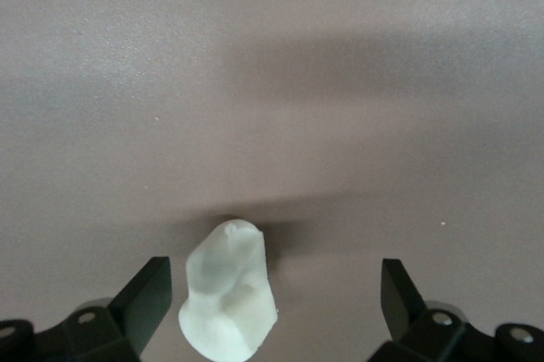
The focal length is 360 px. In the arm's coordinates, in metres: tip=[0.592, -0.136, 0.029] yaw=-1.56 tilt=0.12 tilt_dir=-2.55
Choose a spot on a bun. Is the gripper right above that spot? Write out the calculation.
Bun: at (229, 299)
Going straight down, the gripper lands at: (275, 245)
Offset right in the image ≈ -0.021 m
Offset up in the image ≈ -0.007 m
Image right, in the arm's axes = (cos(yaw), sin(yaw)) = (cos(-1.56), sin(-1.56)) = (0.011, -1.000)
Image up, in the arm's axes = (-sin(yaw), cos(yaw)) = (1.000, 0.011)
Move = offset right × image right + offset up × image up = -0.021 × (0.011, -1.000) + (-0.007) × (1.000, 0.011) = (-0.007, 0.021) m
New position = tip + move = (0.592, -0.136) + (-0.007, 0.021) = (0.585, -0.115) m
Distance to move = √((-0.007)² + 0.021²) = 0.022 m
Lined up (within 0.02 m)? 0.022 ≥ 0.02, so no
